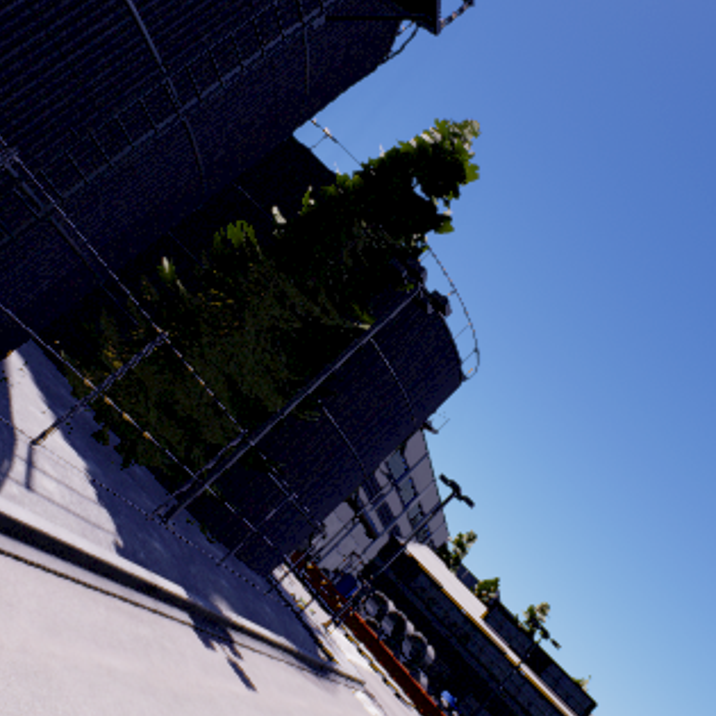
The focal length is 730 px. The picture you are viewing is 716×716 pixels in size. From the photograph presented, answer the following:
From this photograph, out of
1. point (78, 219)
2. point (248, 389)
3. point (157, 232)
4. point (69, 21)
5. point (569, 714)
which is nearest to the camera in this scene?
point (69, 21)

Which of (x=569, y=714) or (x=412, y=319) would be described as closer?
(x=412, y=319)

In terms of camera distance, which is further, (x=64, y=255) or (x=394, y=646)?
(x=394, y=646)

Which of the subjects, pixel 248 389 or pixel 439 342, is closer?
pixel 248 389

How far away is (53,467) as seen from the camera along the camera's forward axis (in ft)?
46.0

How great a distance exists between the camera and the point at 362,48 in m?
16.7

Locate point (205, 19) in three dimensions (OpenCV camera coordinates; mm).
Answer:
(-2694, -6032, 12397)

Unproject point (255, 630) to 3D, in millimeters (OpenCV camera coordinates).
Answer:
(-2498, 6580, 18559)

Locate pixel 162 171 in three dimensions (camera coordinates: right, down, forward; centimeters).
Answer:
(-395, -383, 1447)

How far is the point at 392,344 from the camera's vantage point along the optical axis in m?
28.8

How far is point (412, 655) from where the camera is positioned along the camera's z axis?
205 ft

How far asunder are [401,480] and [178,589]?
53797 mm

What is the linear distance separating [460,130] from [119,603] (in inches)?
803

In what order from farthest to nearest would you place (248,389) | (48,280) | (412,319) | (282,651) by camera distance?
(412,319) → (248,389) → (282,651) → (48,280)

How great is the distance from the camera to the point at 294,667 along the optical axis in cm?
2159

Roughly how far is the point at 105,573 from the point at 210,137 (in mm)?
8540

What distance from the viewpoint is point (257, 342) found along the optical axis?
2193 cm

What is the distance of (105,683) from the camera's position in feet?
28.7

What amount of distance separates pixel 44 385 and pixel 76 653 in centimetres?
1308

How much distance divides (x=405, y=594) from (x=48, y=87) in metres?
59.2

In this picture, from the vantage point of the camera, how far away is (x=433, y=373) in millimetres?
31129

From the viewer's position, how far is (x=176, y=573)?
17.2m

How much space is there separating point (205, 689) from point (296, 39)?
39.4 ft
